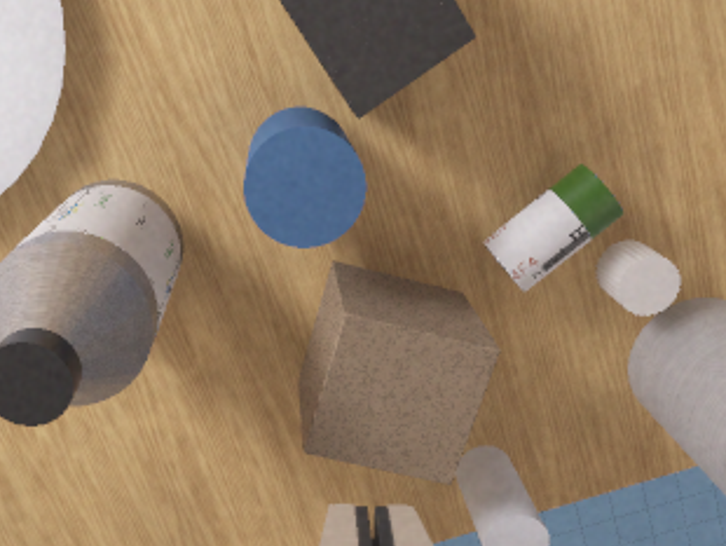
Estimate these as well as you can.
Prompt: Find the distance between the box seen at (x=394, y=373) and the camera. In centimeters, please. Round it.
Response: 38 cm

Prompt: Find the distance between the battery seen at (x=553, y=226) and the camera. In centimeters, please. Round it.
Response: 42 cm

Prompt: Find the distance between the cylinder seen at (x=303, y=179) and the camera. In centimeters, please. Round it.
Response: 36 cm

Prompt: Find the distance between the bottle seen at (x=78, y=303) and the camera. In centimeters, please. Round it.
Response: 29 cm

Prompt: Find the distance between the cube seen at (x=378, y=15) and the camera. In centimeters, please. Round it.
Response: 35 cm

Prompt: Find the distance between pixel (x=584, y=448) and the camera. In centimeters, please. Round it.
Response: 49 cm

